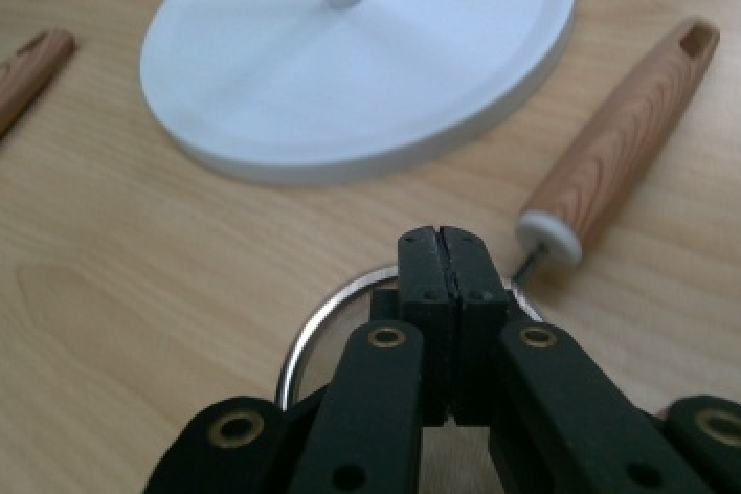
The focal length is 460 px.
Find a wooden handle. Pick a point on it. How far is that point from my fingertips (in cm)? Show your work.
Where the fingertips would meet: at (445, 277), depth ≈ 11.2 cm
Wooden handle: at (622, 135), depth ≈ 13.9 cm
Ahead = object depth − fingertip depth = 13.9 − 11.2 = 2.7 cm
Right of the fingertips ≈ 5.7 cm
Down from the fingertips ≈ -4.2 cm
Distance = √(ahead² + right² + down²) = √(2.7² + 5.7² + (-4.2)²) = 7.6 cm
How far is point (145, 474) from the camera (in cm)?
13.3
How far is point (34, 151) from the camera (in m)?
0.217
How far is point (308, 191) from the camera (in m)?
0.175
